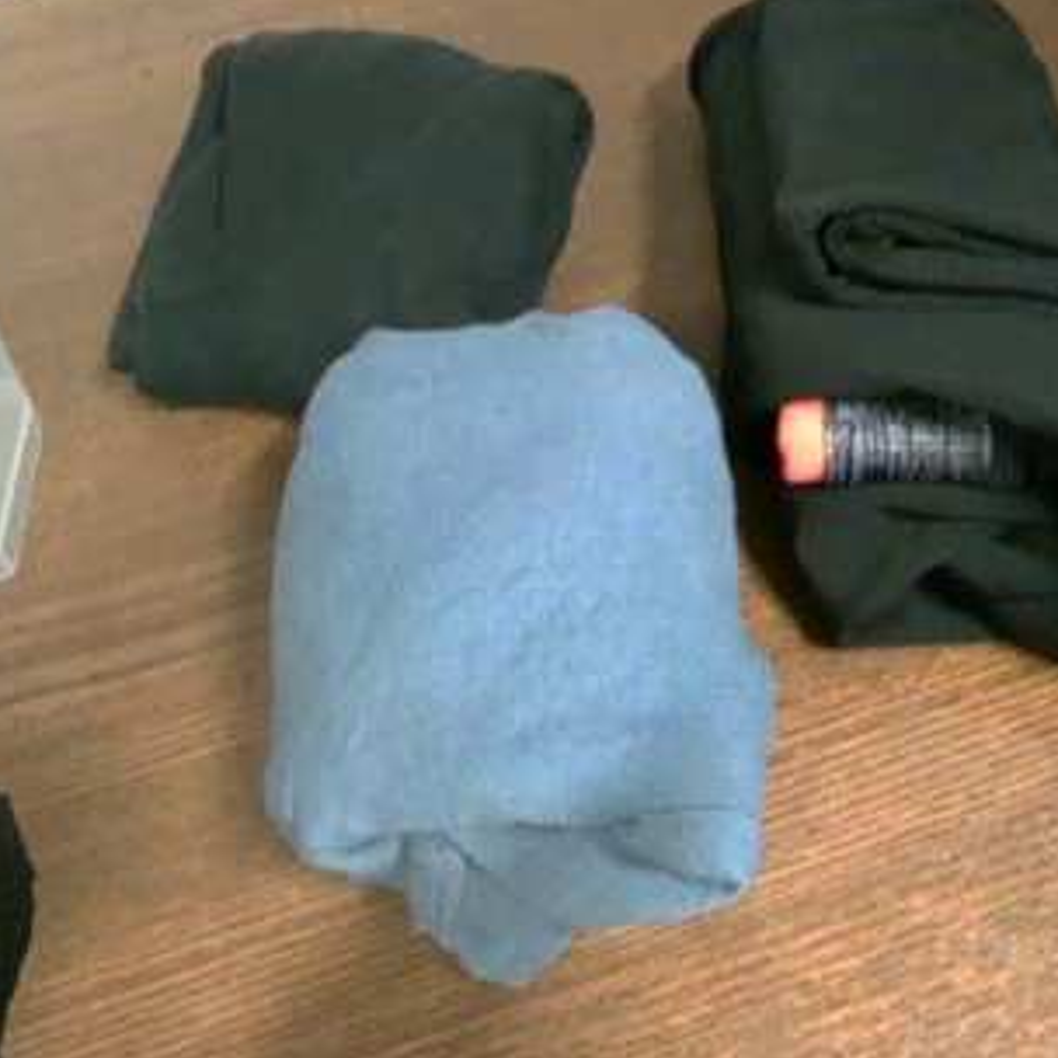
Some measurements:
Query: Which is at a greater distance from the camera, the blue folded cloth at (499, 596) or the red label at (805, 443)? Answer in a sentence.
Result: From the camera's viewpoint, the farther of the blue folded cloth at (499, 596) and the red label at (805, 443) is the red label.
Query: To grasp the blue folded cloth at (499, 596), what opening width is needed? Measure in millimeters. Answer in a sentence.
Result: A grasp on the blue folded cloth at (499, 596) requires a jaw opening of about 88 mm.
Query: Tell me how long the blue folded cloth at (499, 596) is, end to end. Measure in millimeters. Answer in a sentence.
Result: From one end to the other, the blue folded cloth at (499, 596) is roughly 126 mm.
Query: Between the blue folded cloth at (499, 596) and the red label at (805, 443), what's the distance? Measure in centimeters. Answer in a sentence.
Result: In the real scene, the blue folded cloth at (499, 596) and the red label at (805, 443) are separated by 8.5 cm, point to point.
